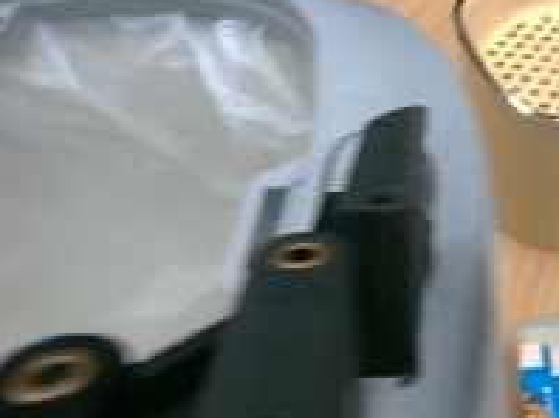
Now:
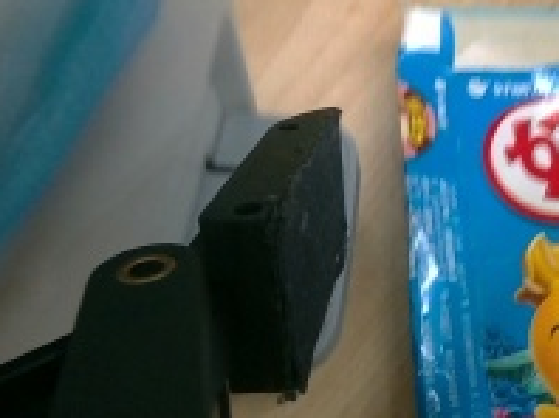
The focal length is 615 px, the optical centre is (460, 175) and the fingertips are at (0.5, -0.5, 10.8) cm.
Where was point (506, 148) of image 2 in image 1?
out of view
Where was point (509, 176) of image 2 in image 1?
out of view
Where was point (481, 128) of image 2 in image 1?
out of view
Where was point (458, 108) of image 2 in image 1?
out of view
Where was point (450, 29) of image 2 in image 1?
[546, 352]
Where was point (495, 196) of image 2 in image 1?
out of view
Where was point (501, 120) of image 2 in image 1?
out of view
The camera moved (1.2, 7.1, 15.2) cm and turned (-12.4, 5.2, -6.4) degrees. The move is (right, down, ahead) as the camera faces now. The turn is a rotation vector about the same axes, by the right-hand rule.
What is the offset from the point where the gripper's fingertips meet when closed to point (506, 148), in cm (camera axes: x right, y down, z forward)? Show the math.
Match in image 1: out of view, so can't triangulate
Estimated depth ~ 18.4 cm
Right of the camera = (x - centre x) * depth / focal length = (506 - 460) * 18.4 / 615 = 1.4 cm
Down from the camera = (y - centre y) * depth / focal length = (148 - 175) * 18.4 / 615 = -0.8 cm
From the fingertips = (right, down, depth) - fingertips = (1.4, -0.8, 18.4) - (0.5, -0.5, 10.8) = (0.9, -0.3, 7.6) cm
Between the fingers? no
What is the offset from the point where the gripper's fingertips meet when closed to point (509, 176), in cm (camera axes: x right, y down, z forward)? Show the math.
Match in image 1: out of view, so can't triangulate
Estimated depth ~ 18.0 cm
Right of the camera = (x - centre x) * depth / focal length = (509 - 460) * 18.0 / 615 = 1.4 cm
Down from the camera = (y - centre y) * depth / focal length = (176 - 175) * 18.0 / 615 = 0.0 cm
From the fingertips = (right, down, depth) - fingertips = (1.4, 0.0, 18.0) - (0.5, -0.5, 10.8) = (0.9, 0.5, 7.2) cm
Between the fingers? no
